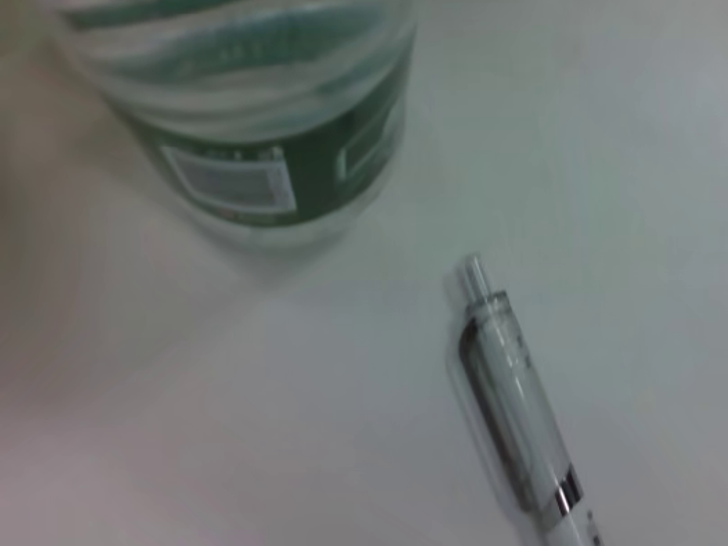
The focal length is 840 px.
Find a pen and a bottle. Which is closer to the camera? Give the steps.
Pen: at (505, 385), depth ≈ 19.8 cm
Bottle: at (238, 15), depth ≈ 10.9 cm
Comparison: 10.9 < 19.8
Answer: bottle
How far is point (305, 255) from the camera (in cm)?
20.8
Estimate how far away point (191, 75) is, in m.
0.117
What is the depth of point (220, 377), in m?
0.199
